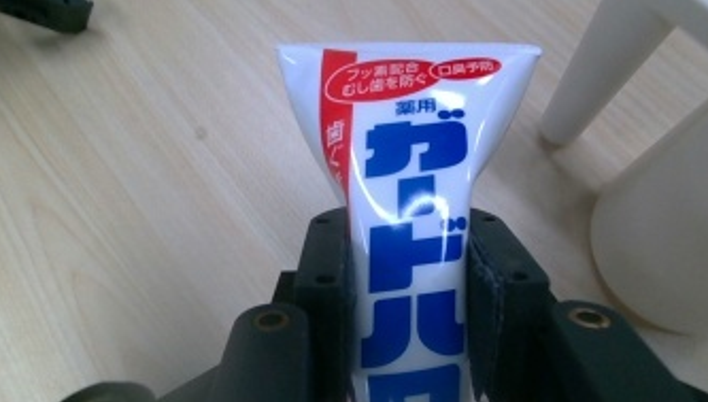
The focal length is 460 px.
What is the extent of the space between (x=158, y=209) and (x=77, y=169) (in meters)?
0.048

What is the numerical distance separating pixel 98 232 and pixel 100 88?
7.7 centimetres

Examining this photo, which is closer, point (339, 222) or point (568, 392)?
point (568, 392)

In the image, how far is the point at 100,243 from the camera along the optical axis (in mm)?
206

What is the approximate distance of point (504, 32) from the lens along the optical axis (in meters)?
0.223

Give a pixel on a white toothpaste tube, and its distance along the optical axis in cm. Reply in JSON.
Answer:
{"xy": [411, 196], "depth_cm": 8.6}

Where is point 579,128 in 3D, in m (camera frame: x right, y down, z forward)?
(0.090, -0.029, 0.183)

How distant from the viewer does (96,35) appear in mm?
246

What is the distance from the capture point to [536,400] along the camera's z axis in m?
0.073

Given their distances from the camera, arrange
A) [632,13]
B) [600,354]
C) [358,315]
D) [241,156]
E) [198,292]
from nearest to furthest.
[600,354] < [358,315] < [632,13] < [198,292] < [241,156]

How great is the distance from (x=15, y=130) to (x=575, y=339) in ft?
0.867

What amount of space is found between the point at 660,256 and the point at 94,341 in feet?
0.696

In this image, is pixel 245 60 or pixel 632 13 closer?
pixel 632 13

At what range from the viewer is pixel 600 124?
0.203 meters

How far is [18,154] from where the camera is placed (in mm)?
226

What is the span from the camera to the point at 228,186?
0.210 meters

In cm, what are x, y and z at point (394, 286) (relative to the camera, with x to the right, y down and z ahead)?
(0.8, 1.6, 8.6)

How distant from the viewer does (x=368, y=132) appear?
3.44 inches
